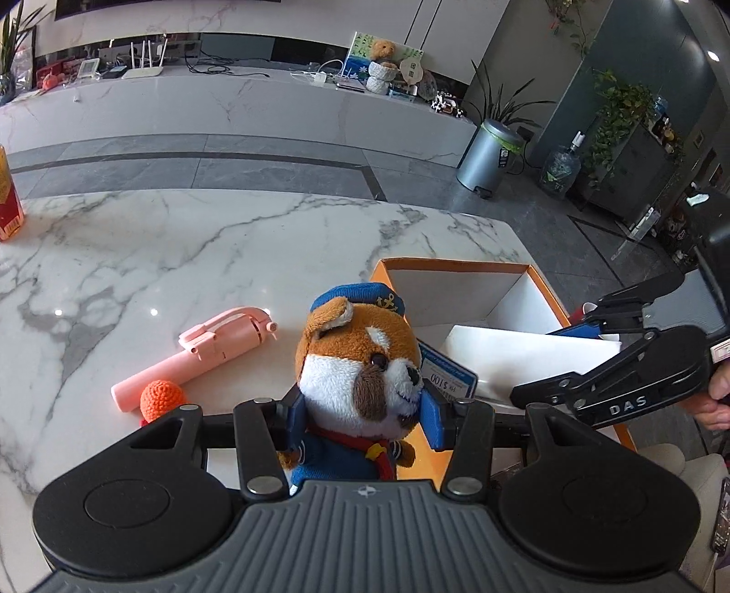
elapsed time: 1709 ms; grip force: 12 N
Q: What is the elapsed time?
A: The elapsed time is 1709 ms.
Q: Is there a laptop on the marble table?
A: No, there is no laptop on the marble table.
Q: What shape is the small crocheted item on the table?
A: It is round, like a ball.
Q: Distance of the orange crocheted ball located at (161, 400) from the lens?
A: 230 mm.
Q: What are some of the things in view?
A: Plush dog, open box, pink cylindrical object, crocheted ball, marble table, bin, plants
